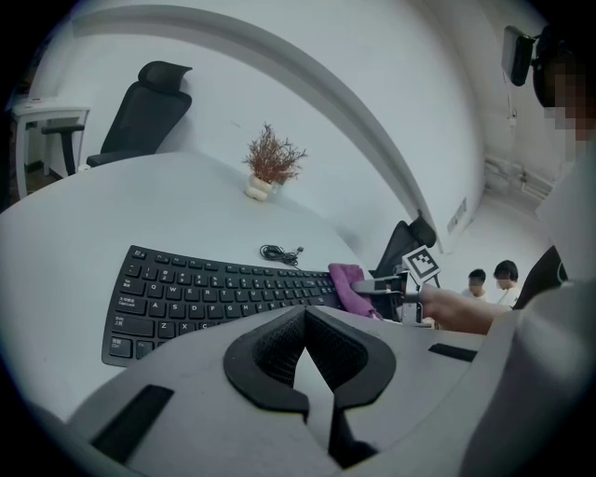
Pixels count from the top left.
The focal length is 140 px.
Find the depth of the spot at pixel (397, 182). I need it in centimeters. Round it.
104 centimeters
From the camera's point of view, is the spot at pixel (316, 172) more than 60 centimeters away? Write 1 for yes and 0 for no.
1
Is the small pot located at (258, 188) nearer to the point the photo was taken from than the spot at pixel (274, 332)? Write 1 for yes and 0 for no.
0
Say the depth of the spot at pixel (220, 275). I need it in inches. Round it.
6 inches
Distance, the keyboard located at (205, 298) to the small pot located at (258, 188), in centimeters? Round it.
46 centimeters
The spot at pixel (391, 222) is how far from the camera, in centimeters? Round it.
127 centimeters
